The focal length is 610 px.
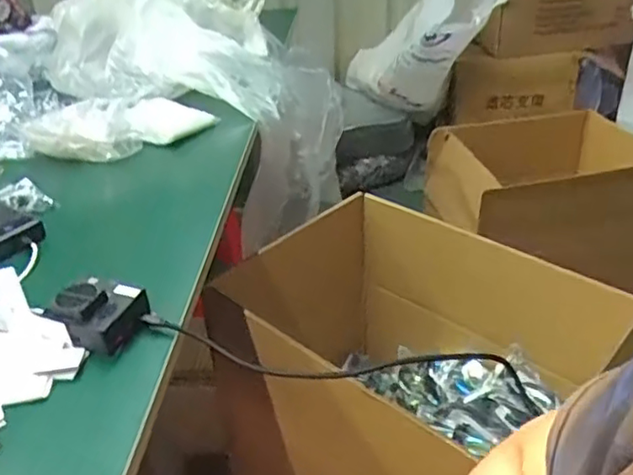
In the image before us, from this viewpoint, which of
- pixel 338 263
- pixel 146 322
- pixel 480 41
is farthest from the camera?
pixel 480 41

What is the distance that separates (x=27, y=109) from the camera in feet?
3.448

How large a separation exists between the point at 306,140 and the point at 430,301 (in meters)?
0.397

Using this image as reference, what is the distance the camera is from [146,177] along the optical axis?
1.040 meters

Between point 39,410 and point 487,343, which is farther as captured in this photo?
point 487,343

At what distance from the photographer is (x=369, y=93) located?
94.31 inches

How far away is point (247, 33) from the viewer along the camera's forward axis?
4.295ft

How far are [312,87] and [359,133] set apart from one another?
1.435 m

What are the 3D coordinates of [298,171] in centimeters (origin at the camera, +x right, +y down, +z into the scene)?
(-3.7, -13.4, 124.3)

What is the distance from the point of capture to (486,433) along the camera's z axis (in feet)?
3.009

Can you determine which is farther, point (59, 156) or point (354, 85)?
point (354, 85)

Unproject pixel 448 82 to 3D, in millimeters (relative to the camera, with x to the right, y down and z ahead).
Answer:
(504, -591, 2351)

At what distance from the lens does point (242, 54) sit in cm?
113.7

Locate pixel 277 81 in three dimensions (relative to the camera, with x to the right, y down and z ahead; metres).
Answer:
(-0.075, -0.300, 1.182)

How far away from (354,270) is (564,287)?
38.7 cm

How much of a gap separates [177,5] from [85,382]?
2.950ft

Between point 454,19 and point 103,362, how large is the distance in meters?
1.783

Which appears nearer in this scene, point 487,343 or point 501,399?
point 501,399

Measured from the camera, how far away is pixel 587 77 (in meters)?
2.411

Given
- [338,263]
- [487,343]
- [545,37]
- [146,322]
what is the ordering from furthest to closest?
[545,37], [338,263], [487,343], [146,322]

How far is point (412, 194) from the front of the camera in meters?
2.499

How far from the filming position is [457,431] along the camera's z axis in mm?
923

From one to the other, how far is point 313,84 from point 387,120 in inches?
53.02
